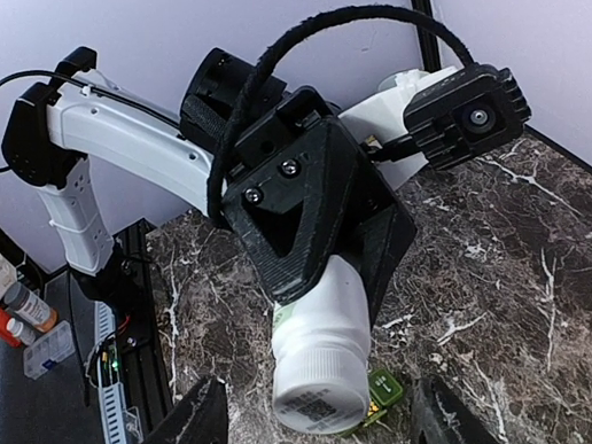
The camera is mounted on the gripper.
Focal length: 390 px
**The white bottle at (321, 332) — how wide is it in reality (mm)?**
Somewhere near 28 mm.

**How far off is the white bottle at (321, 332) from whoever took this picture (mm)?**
The camera is 101 mm from the white bottle at (321, 332).

